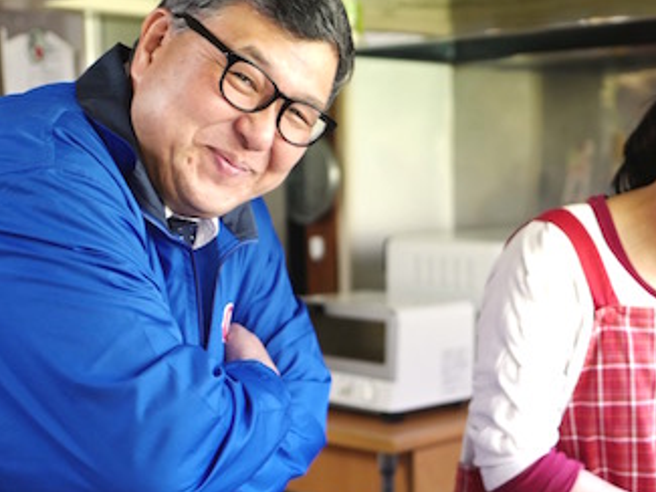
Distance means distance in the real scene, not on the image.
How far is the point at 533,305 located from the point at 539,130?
2.08 meters

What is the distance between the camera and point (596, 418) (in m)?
1.59

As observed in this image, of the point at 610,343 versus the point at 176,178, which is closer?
the point at 176,178

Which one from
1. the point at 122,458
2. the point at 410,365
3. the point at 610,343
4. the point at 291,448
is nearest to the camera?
the point at 122,458

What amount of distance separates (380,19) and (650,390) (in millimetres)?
2014

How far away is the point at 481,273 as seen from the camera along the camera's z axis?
10.8ft

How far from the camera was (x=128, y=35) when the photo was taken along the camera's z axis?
127 inches

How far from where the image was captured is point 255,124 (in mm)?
1194

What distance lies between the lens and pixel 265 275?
1.53 meters

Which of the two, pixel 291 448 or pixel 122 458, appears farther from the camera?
pixel 291 448

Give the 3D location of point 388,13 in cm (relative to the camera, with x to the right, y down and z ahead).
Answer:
(17, -65, 340)

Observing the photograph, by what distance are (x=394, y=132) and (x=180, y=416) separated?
104 inches

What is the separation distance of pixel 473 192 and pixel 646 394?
2.21 meters

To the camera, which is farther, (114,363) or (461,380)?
(461,380)

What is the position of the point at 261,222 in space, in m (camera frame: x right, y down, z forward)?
(-0.09, -0.03, 1.58)

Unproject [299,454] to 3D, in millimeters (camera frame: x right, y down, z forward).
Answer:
(-32, 236, 1340)

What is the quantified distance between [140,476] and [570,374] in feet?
2.29

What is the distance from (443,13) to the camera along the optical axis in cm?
344

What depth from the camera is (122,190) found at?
47.7 inches

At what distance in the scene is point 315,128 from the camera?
1.27 metres

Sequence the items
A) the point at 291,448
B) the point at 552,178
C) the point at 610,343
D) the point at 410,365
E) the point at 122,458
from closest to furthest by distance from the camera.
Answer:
the point at 122,458
the point at 291,448
the point at 610,343
the point at 410,365
the point at 552,178

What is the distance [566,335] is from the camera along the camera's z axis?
1552 millimetres

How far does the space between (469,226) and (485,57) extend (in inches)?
21.0
